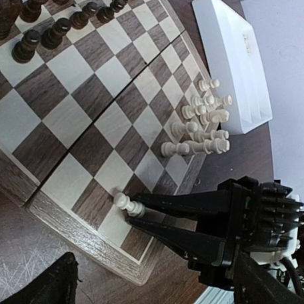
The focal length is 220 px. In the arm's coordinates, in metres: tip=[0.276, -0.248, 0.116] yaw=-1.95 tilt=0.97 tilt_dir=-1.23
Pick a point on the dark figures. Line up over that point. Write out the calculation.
Dark figures: pixel (34, 17)
Where the gripper would land: (73, 234)
Gap right in the picture ≈ -0.052 m
Gap up in the picture ≈ 0.152 m
Picture right, in the arm's axes = (cos(yaw), sin(yaw)) = (cos(-1.95), sin(-1.95)) = (-0.370, -0.929)
Picture up, in the arm's axes = (-sin(yaw), cos(yaw)) = (0.929, -0.370)
Move = gap right · picture right + gap up · picture up = -0.052 · (-0.370, -0.929) + 0.152 · (0.929, -0.370) = (0.160, -0.008) m
New position = tip + move = (0.276, -0.248) + (0.160, -0.008) = (0.436, -0.256) m
Length of the move = √(0.160² + (-0.008)²) = 0.160 m
Lined up already (within 0.02 m)? 0.160 ≥ 0.02, so no
